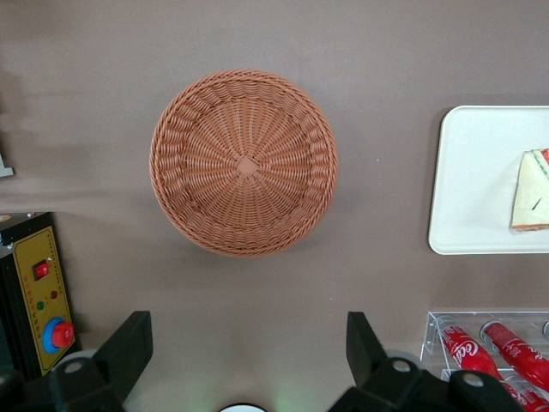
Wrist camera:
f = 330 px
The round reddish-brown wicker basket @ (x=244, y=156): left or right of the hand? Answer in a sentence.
The lateral correction needed for the round reddish-brown wicker basket @ (x=244, y=156) is to the left.
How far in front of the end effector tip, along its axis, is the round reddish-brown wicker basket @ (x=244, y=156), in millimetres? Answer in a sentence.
Only counting the approach direction, the round reddish-brown wicker basket @ (x=244, y=156) is forward of the fingertip plane by 413mm.
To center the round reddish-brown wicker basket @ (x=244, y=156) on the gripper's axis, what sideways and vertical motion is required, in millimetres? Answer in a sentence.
The alignment correction needed for the round reddish-brown wicker basket @ (x=244, y=156) in the gripper frame is 39mm left and 75mm up.
